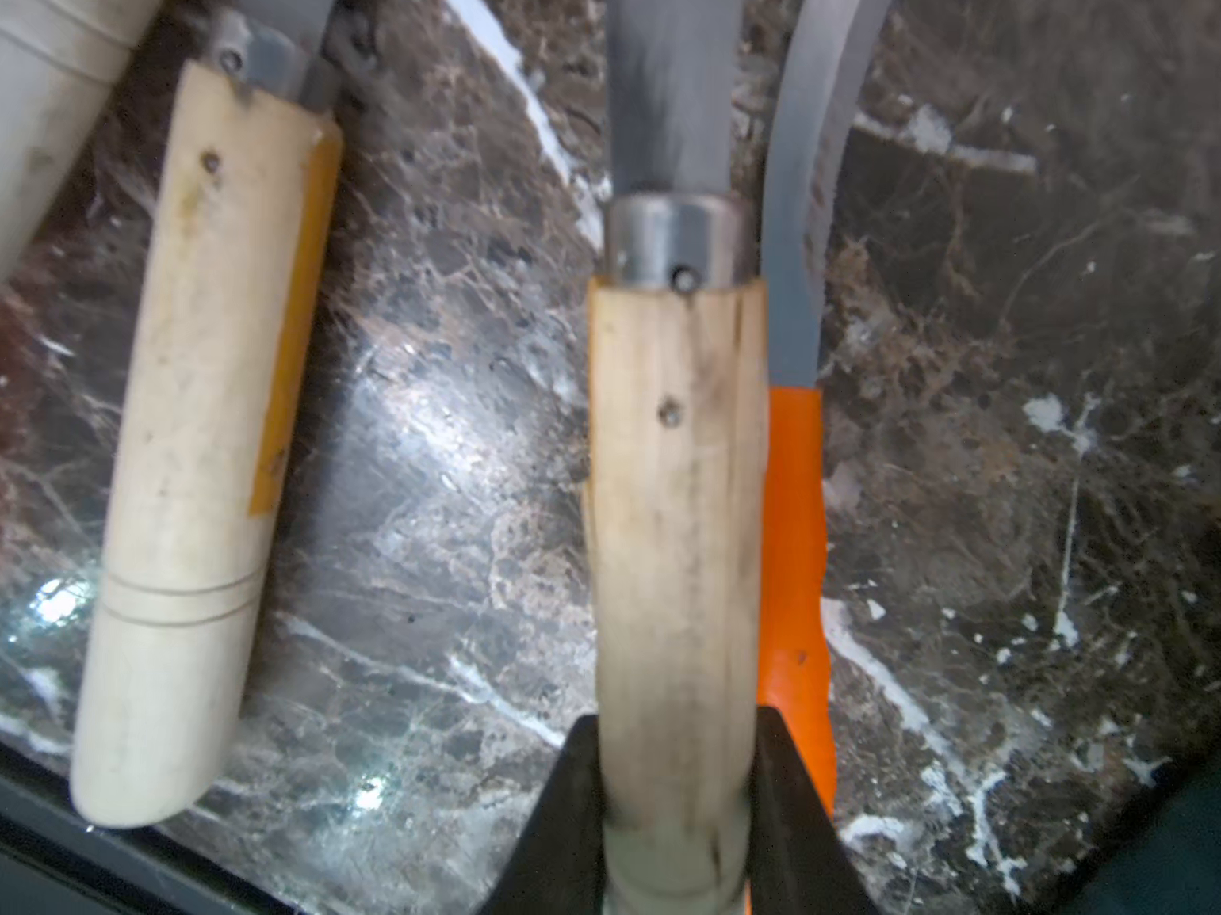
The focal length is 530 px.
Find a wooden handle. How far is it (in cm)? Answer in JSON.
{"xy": [254, 154], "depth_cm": 7.8}
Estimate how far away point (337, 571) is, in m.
0.117
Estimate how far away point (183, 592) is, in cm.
9.2
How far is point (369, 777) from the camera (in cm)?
13.1
